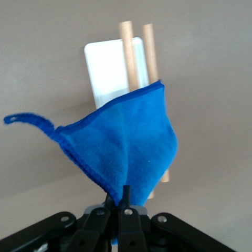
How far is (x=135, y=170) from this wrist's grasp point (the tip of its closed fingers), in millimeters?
55

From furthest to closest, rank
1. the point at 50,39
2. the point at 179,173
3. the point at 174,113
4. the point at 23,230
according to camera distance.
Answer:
the point at 179,173
the point at 174,113
the point at 50,39
the point at 23,230

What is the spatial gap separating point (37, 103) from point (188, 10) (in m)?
0.345

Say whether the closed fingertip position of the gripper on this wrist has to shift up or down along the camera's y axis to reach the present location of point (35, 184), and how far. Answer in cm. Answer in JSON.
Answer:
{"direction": "down", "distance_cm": 4.5}

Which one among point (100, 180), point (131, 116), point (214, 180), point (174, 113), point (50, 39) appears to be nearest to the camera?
point (100, 180)

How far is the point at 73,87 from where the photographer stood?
37.0 cm

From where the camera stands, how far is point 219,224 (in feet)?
1.759

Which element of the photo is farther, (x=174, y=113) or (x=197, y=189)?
(x=197, y=189)

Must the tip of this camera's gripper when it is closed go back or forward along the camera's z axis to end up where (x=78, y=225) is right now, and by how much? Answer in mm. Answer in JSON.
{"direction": "back", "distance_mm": 49}

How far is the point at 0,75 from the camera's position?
335mm

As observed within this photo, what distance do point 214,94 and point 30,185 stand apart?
16.84 inches

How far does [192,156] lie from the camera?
0.471m

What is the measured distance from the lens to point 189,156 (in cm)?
46.9

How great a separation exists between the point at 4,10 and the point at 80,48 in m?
0.124

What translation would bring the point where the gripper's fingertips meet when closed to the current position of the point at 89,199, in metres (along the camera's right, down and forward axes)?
(-0.069, 0.086, 0.252)

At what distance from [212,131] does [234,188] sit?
0.185 m

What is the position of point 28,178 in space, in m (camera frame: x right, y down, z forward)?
(-0.178, 0.096, 0.374)

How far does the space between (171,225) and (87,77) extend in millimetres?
318

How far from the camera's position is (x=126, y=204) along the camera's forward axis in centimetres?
13.0

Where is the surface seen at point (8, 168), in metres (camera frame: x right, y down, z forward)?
(-0.207, 0.076, 0.362)

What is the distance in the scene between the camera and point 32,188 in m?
0.379

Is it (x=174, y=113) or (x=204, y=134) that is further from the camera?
(x=204, y=134)

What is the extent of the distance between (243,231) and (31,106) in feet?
2.105

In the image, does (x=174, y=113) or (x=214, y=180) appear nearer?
(x=174, y=113)

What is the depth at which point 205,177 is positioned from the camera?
49.3cm

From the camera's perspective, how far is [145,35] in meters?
0.282

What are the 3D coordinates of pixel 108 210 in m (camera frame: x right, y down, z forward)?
(-0.011, 0.051, 0.123)
